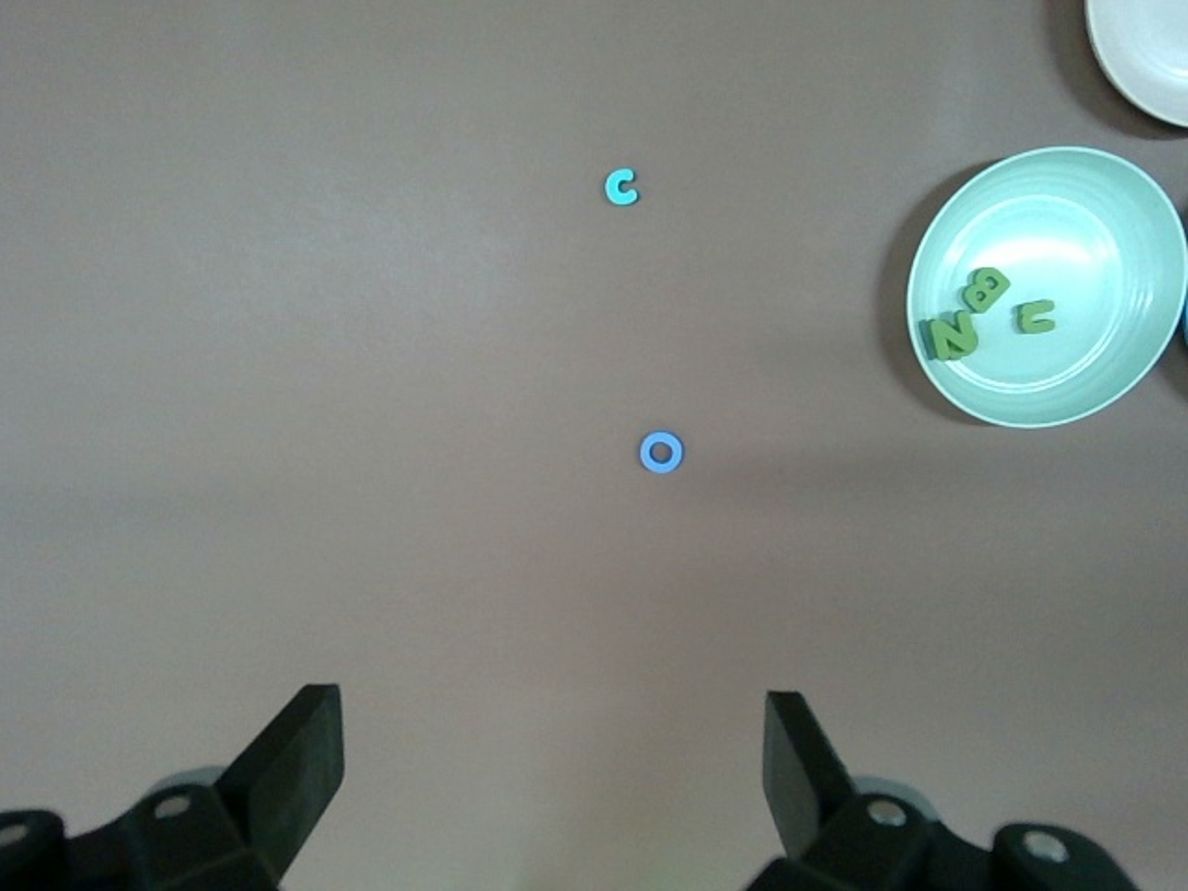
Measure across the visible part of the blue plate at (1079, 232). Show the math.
True span ≈ 19.7 cm
Edge pixels: (1047, 149), (1047, 426)
Span in the image = 426 − 149 = 277 px
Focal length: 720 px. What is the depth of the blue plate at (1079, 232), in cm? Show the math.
Depth = focal length × true span / span in the image = 720 × 19.7 / 277 = 51.2 cm
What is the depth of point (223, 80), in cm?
52.2
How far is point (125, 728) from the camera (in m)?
0.643
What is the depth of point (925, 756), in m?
0.626
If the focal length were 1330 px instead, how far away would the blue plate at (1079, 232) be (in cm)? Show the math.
Depth = focal length × true span / span in the image = 1330 × 19.7 / 277 = 94.6 cm
